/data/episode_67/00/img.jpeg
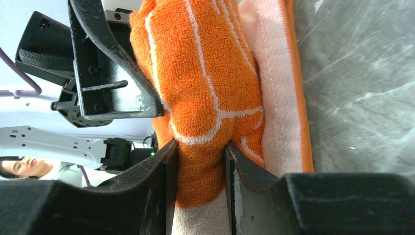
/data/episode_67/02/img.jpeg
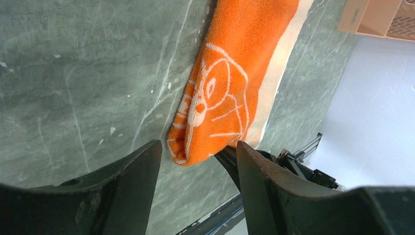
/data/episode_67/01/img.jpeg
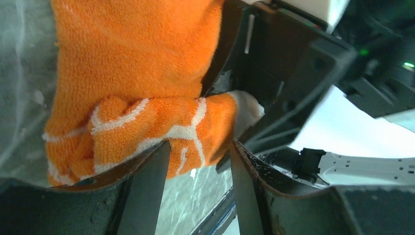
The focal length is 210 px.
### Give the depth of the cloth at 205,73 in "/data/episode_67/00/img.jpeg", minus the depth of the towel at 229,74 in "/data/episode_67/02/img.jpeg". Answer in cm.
-9.8 cm.

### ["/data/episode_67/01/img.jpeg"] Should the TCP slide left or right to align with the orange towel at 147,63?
Left.

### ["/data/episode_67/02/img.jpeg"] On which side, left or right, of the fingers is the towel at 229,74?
Right.

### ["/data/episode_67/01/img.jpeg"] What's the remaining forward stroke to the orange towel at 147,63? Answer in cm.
Approx. 2.7 cm.

